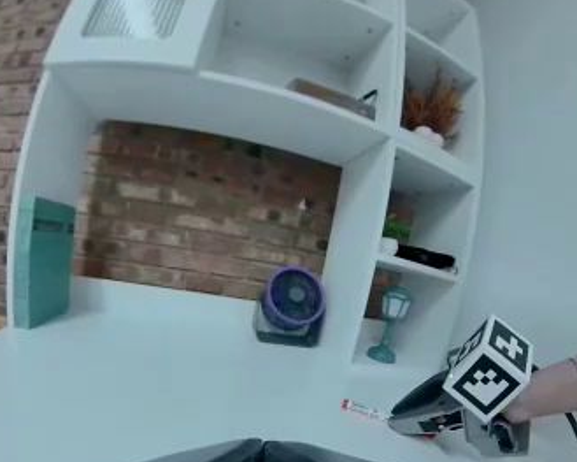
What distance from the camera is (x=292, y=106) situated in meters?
0.54

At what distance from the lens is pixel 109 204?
0.68 meters

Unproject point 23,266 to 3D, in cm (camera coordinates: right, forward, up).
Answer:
(-47.8, 35.2, -2.9)

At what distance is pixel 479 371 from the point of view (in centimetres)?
21.1

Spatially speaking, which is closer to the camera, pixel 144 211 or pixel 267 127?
pixel 267 127

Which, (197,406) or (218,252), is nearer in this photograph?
(197,406)

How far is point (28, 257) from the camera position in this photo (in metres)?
0.36

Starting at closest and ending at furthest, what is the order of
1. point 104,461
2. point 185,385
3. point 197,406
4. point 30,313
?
point 104,461 < point 197,406 < point 185,385 < point 30,313

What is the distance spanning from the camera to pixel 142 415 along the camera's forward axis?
0.22m

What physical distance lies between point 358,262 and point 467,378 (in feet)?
1.23

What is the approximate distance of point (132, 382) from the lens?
0.934 feet

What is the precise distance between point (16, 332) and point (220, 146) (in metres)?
0.68

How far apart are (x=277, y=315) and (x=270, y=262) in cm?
24.3

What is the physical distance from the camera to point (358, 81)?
29.37 inches

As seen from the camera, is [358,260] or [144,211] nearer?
[358,260]

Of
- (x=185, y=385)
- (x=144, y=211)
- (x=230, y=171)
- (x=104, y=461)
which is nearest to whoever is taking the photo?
(x=104, y=461)

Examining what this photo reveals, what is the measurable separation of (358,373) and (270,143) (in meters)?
0.61

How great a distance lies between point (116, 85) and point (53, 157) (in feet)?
0.65

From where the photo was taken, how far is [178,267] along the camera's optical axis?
721 mm

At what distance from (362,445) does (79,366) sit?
41.4 centimetres

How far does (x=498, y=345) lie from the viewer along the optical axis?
0.22m

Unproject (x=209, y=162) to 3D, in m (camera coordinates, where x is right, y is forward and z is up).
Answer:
(-0.223, 0.769, 0.205)

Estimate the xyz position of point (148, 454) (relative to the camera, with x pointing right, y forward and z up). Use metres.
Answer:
(-0.130, 0.164, -0.198)
